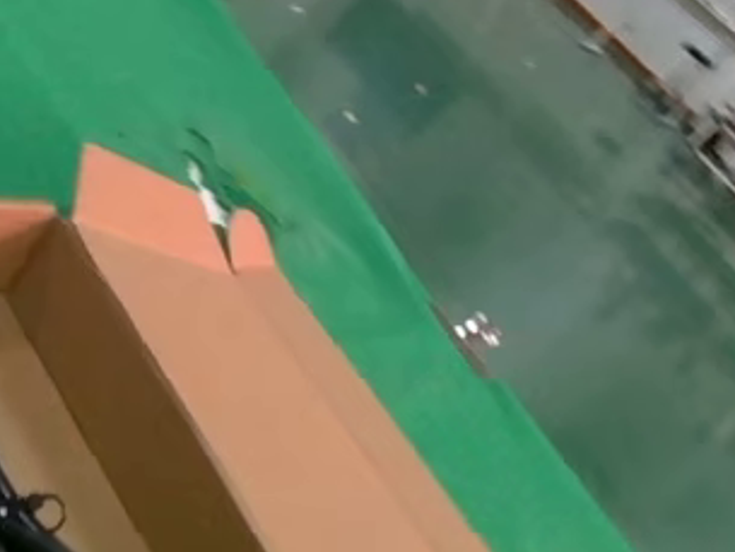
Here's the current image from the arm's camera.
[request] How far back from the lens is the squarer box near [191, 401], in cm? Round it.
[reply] The camera is 39 centimeters from the squarer box near [191, 401].
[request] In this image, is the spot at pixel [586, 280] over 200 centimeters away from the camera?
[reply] yes
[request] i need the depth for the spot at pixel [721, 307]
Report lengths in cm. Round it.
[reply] Looks like 464 centimeters.
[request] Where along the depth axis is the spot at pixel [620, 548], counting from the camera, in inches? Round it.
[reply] That's 27 inches.
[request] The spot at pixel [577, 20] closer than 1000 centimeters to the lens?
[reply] yes
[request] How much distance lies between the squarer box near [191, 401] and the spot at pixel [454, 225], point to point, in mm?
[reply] Approximately 2938 millimeters.
